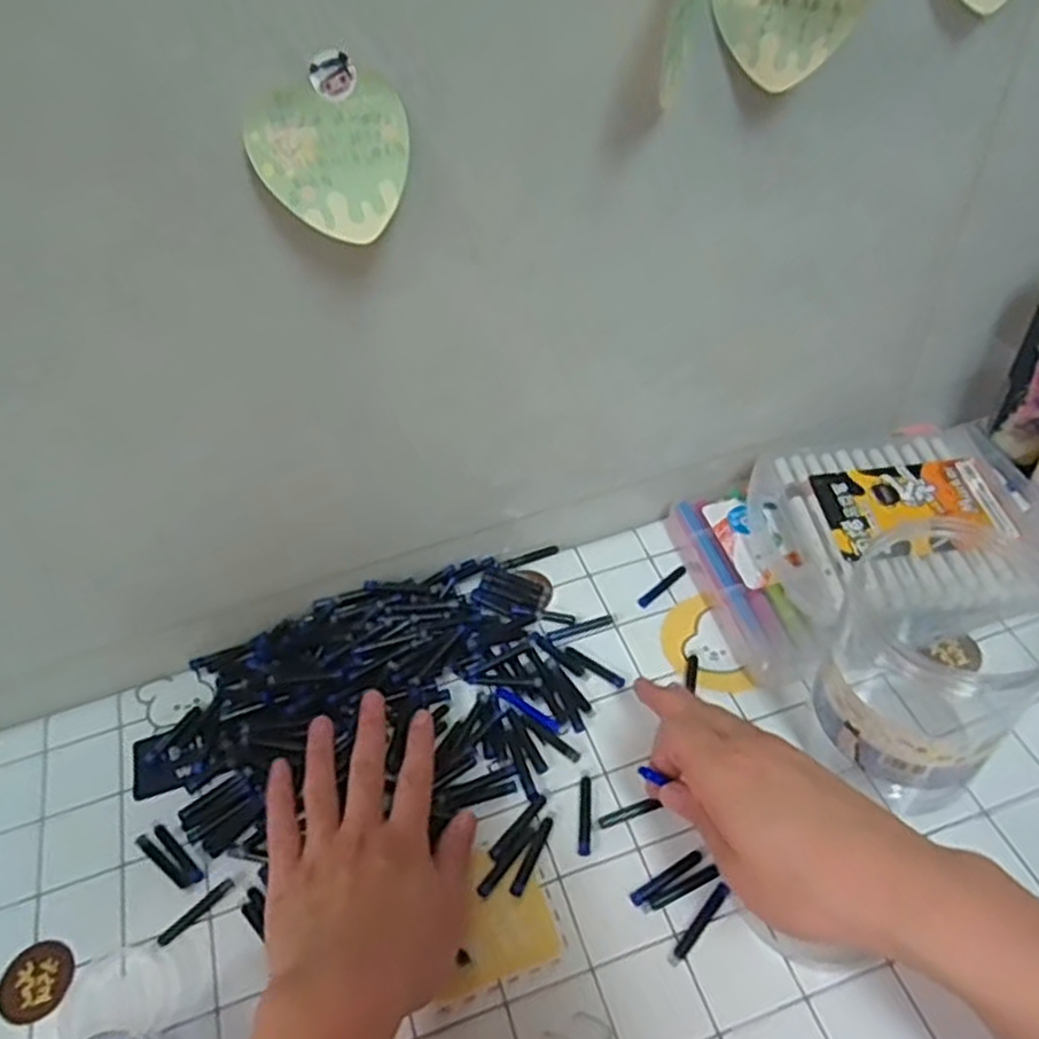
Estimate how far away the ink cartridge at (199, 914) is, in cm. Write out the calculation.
Edge pixels: (158, 946), (234, 879)
Physical span ≈ 5.7 cm
Span in pixels = sqrt((234 - 158)^2 + (946 - 879)^2) = 101 px
Focal length ≈ 820 px
Distance from the camera = focal length * physical span / span in pixels = 820 * 5.7 / 101 = 46.3 cm
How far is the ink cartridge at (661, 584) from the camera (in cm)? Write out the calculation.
Edge pixels: (639, 606), (685, 567)
Physical span ≈ 4.4 cm
Span in pixels = sqrt((685 - 639)^2 + (606 - 567)^2) = 60 px
Distance from the camera = focal length * physical span / span in pixels = 820 * 4.4 / 60 = 60.1 cm
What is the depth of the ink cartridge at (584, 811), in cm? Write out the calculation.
Edge pixels: (586, 774), (584, 857)
Physical span ≈ 4.9 cm
Span in pixels = sqrt((586 - 584)^2 + (857 - 774)^2) = 83 px
Distance from the camera = focal length * physical span / span in pixels = 820 * 4.9 / 83 = 48.4 cm
